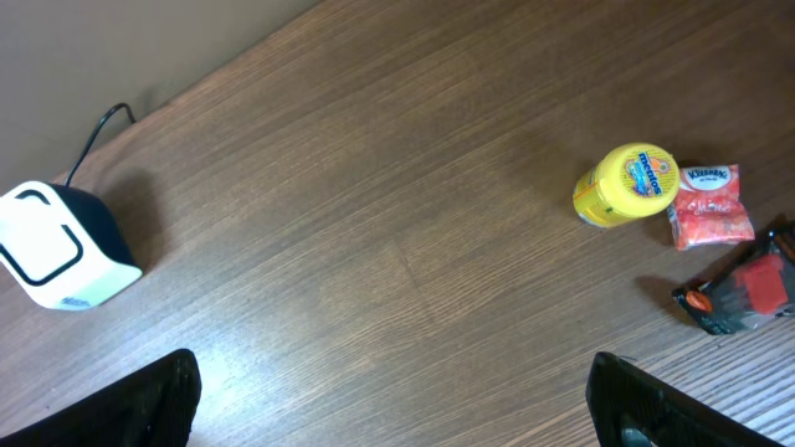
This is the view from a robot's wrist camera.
forward TCP travel left to the white scanner at column 65, row 252: 27.4 cm
the can at column 627, row 188 left/right of gripper: right
the can at column 627, row 188 forward distance from tips along the approach axis: 21.7 cm
the white scanner at column 65, row 252 lateral side relative to the gripper: left
